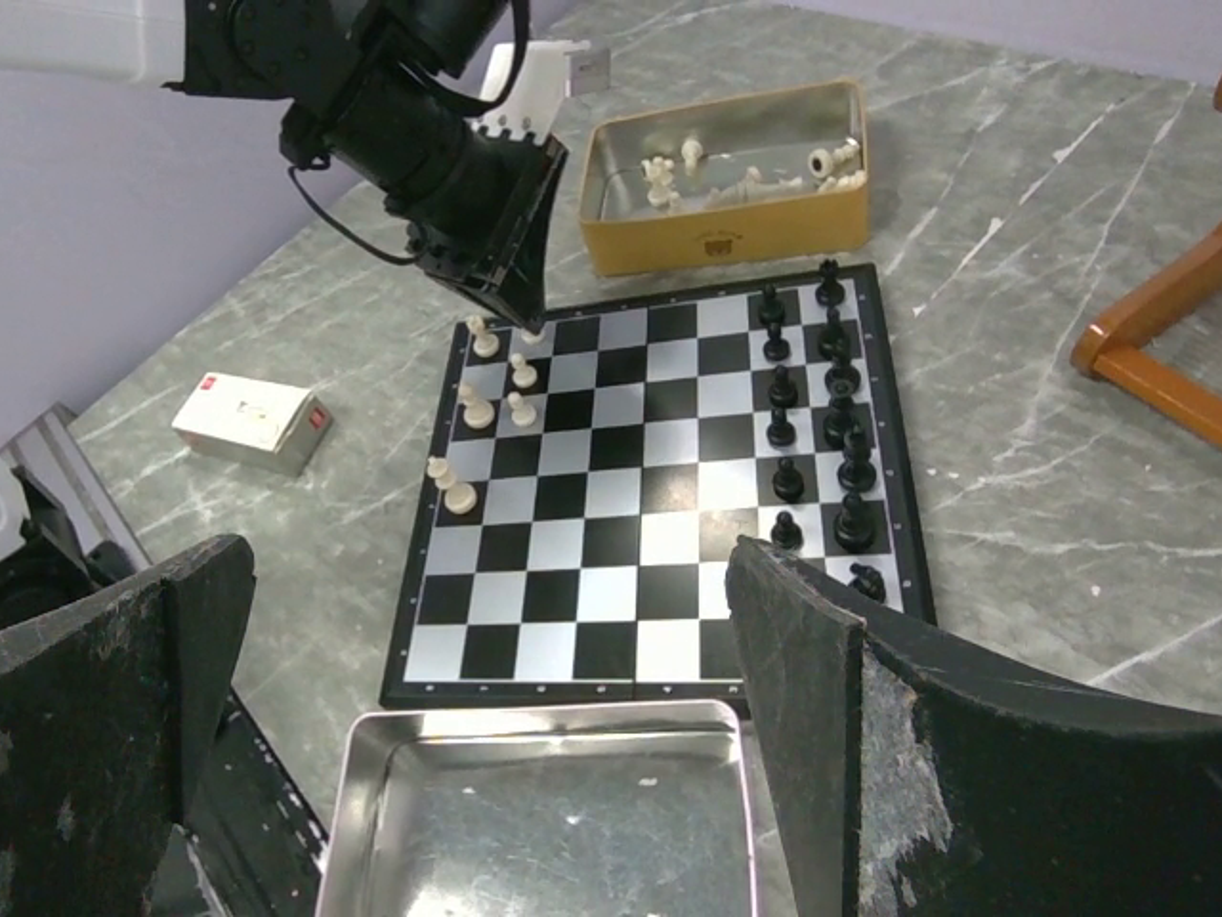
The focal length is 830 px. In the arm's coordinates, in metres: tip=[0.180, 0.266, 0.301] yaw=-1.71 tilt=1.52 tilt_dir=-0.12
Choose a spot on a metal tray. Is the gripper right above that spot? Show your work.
Metal tray: at (533, 717)
Going straight down, the gripper lands at: (706, 868)
Offset right in the image ≈ -0.073 m
Offset up in the image ≈ 0.070 m
Image right, in the arm's axes = (cos(yaw), sin(yaw)) = (cos(-1.71), sin(-1.71)) = (-0.139, -0.990)
Image up, in the arm's axes = (-sin(yaw), cos(yaw)) = (0.990, -0.139)
Move = offset right × image right + offset up × image up = -0.073 × (-0.139, -0.990) + 0.070 × (0.990, -0.139) = (0.079, 0.063) m
New position = tip + move = (0.180, 0.266) + (0.079, 0.063) = (0.259, 0.329) m
Length of the move = √(0.079² + 0.063²) = 0.101 m
Lined up (within 0.02 m)? 0.101 ≥ 0.02, so no
